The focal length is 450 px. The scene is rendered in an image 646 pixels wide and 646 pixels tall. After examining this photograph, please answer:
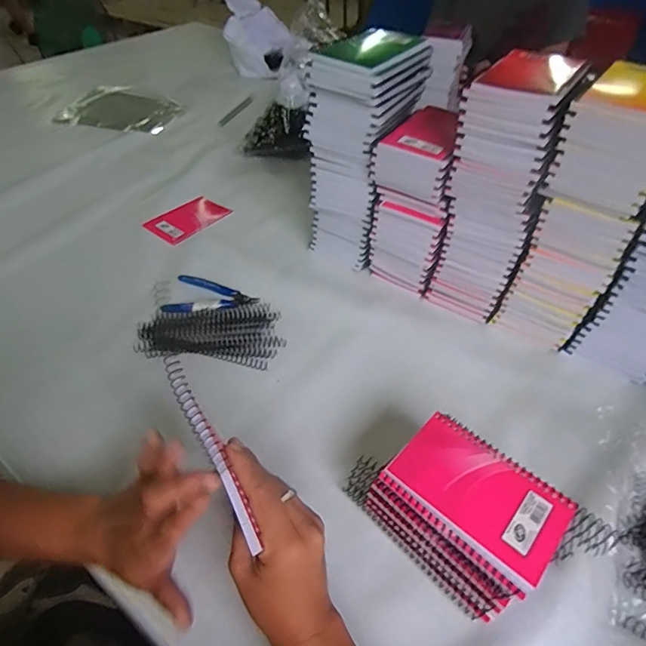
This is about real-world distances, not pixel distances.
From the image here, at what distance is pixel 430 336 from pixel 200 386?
0.290m

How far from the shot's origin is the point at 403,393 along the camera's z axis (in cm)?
50.6

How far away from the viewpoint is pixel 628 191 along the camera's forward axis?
412 millimetres

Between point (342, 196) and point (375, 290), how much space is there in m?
0.138

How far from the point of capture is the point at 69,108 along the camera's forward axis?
3.459 ft

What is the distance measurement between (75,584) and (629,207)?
69.2 cm

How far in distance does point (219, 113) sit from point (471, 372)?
0.867m

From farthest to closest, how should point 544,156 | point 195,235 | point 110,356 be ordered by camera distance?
point 195,235
point 110,356
point 544,156

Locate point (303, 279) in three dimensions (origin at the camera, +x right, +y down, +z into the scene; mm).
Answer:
(-29, -63, 647)

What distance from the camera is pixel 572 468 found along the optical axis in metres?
0.450

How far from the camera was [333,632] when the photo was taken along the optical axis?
0.299 m

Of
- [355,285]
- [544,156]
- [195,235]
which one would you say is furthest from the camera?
[195,235]

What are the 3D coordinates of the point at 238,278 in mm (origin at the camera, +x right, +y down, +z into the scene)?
(-120, -63, 635)

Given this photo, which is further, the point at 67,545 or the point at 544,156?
the point at 544,156

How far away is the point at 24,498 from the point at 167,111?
922 mm

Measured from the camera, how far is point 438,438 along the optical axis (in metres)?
0.391

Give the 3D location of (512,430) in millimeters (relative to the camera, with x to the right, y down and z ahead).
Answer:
(208, 118, 490)

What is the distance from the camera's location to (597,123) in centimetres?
39.8

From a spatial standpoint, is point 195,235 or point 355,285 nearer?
point 355,285

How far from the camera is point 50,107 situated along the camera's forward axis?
108.4cm

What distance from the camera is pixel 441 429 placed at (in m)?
0.398

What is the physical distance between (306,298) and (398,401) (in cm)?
19.7

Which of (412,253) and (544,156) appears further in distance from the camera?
(412,253)
